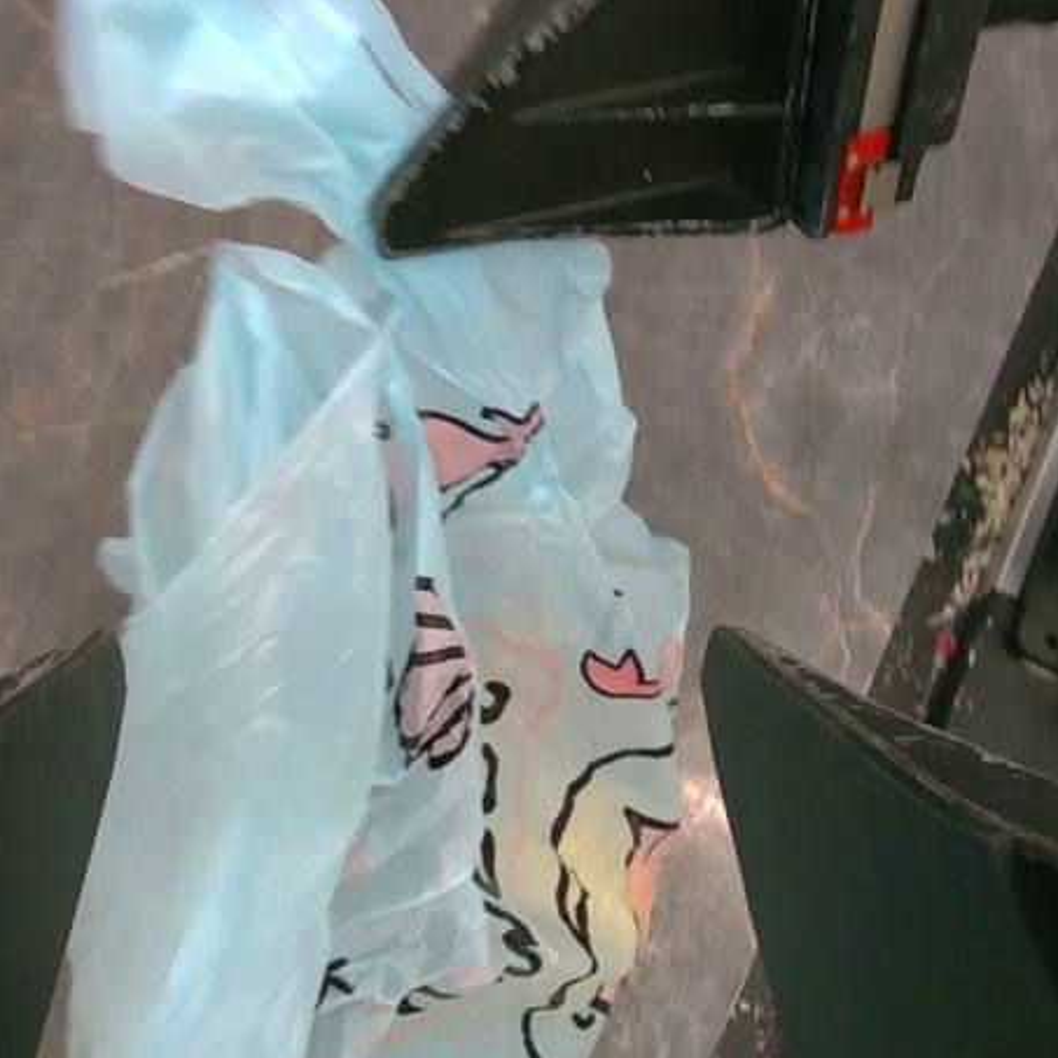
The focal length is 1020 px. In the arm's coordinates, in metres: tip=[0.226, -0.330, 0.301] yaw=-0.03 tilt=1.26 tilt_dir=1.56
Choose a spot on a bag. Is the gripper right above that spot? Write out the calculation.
Bag: pixel (337, 571)
Spot straight below the gripper: (427, 744)
Offset right in the picture ~ -0.016 m
Offset up in the picture ~ 0.024 m
Picture right, in the arm's axes = (cos(yaw), sin(yaw)) = (cos(-0.03), sin(-0.03)) = (1.000, -0.030)
Picture up, in the arm's axes = (-sin(yaw), cos(yaw)) = (0.030, 1.000)
Move = offset right * picture right + offset up * picture up = -0.016 * (1.000, -0.030) + 0.024 * (0.030, 1.000) = (-0.015, 0.024) m
Target = tip + move = (0.226, -0.330) + (-0.015, 0.024) = (0.211, -0.306) m
Distance to move = sqrt((-0.015)**2 + 0.024**2) = 0.028 m
Lined up (within 0.02 m)? 0.028 >= 0.02, so no
